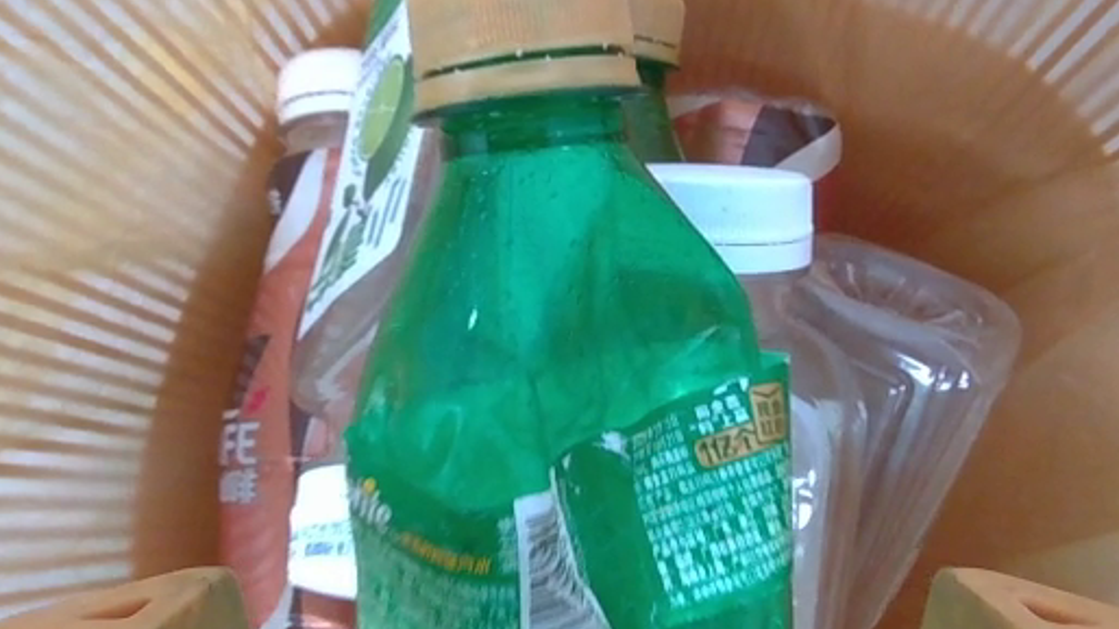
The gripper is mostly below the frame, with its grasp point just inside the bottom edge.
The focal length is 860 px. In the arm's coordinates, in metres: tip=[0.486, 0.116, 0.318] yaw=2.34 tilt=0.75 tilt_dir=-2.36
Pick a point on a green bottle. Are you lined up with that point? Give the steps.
Green bottle: pixel (560, 501)
Going straight down, the gripper lands at: (586, 604)
Offset right in the picture ≈ -0.003 m
Offset up in the picture ≈ 0.013 m
Picture right, in the arm's axes = (cos(yaw), sin(yaw)) = (cos(2.34), sin(2.34)) = (-0.696, 0.718)
Picture up, in the arm's axes = (-sin(yaw), cos(yaw)) = (-0.718, -0.696)
Move = offset right · picture right + offset up · picture up = -0.003 · (-0.696, 0.718) + 0.013 · (-0.718, -0.696) = (-0.007, -0.011) m
Target = tip + move = (0.486, 0.116) + (-0.007, -0.011) = (0.479, 0.105) m
Length of the move = √((-0.007)² + (-0.011)²) = 0.013 m
Lined up (within 0.02 m)? 0.013 < 0.02, so yes
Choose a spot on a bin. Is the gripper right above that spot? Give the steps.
Bin: pixel (932, 44)
Going straight down, the gripper lands at: (586, 604)
Offset right in the picture ≈ 0.091 m
Offset up in the picture ≈ 0.136 m
Picture right, in the arm's axes = (cos(yaw), sin(yaw)) = (cos(2.34), sin(2.34)) = (-0.696, 0.718)
Picture up, in the arm's axes = (-sin(yaw), cos(yaw)) = (-0.718, -0.696)
Move = offset right · picture right + offset up · picture up = 0.091 · (-0.696, 0.718) + 0.136 · (-0.718, -0.696) = (-0.161, -0.029) m
Target = tip + move = (0.486, 0.116) + (-0.161, -0.029) = (0.325, 0.087) m
Length of the move = √((-0.161)² + (-0.029)²) = 0.164 m
Lined up (within 0.02 m)? 0.164 ≥ 0.02, so no
